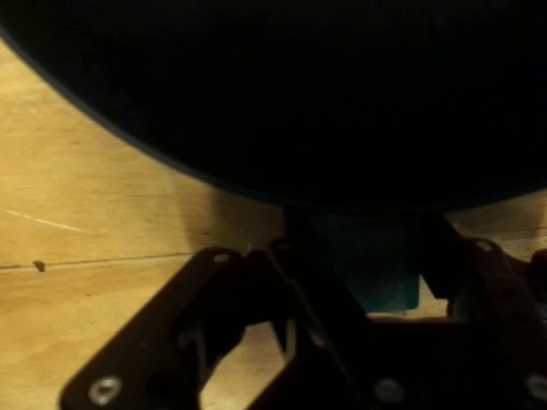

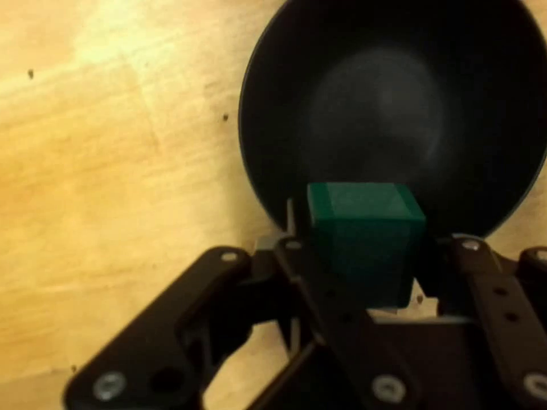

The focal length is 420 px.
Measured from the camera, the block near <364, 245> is 0.138 meters away.
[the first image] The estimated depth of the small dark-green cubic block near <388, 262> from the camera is 0.142 meters.
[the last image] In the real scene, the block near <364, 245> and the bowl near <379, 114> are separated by 0.195 meters, point to point.
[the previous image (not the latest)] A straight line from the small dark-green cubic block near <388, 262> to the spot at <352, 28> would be 0.077 meters long.
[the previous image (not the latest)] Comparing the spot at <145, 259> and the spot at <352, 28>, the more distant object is the spot at <145, 259>.
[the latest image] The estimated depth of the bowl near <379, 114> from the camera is 0.309 meters.
